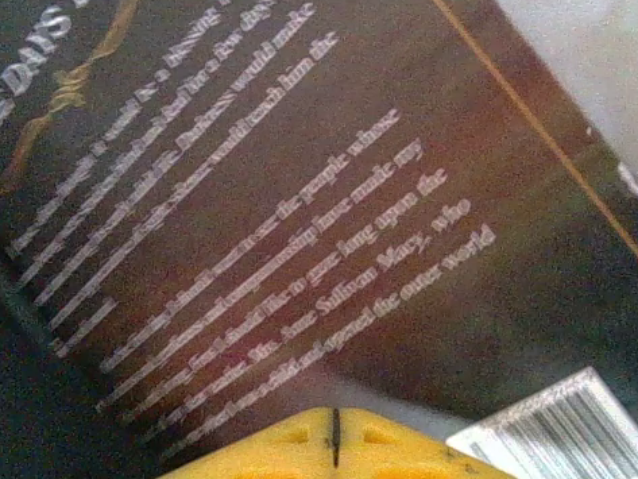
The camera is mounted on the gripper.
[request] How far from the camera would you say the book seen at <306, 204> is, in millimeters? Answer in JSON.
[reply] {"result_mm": 100}
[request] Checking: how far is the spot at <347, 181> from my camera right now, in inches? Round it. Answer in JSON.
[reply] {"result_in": 4}
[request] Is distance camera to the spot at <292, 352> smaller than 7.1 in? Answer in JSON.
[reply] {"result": true}
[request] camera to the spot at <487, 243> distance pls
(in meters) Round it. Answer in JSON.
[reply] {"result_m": 0.09}
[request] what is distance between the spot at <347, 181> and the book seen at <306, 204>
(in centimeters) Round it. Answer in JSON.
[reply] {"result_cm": 1}
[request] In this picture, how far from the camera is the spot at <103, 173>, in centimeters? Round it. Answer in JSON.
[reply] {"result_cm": 12}
